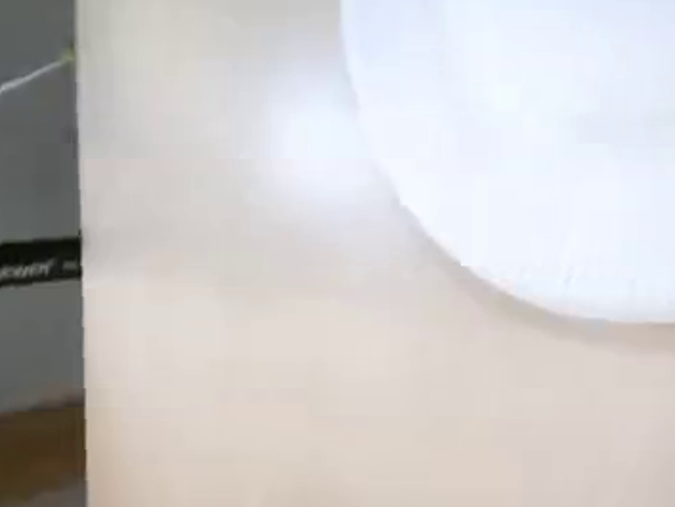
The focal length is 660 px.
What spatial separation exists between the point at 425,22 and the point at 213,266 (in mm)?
133

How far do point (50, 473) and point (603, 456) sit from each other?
710mm

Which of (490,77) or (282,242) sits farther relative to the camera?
(282,242)

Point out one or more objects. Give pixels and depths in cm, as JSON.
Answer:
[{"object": "dish", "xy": [626, 154], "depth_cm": 16.2}]

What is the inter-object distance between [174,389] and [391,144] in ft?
0.568

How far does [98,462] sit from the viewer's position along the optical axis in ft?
1.263

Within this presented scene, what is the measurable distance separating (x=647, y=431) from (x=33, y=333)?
0.719 metres

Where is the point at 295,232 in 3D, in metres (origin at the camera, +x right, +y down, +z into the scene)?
(-0.015, -0.007, 0.244)

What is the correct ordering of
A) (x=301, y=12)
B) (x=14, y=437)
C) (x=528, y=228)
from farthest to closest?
(x=14, y=437), (x=301, y=12), (x=528, y=228)

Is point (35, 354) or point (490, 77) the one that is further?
point (35, 354)

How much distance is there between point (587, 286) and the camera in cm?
16.5

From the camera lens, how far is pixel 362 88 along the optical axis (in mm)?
209

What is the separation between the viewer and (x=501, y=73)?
0.182 metres

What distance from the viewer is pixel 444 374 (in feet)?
0.662

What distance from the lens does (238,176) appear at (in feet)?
0.870

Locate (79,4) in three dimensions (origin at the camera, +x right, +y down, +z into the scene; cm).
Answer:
(-12.8, -12.1, 34.5)

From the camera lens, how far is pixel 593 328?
0.171 m

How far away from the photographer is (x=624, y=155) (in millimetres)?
162
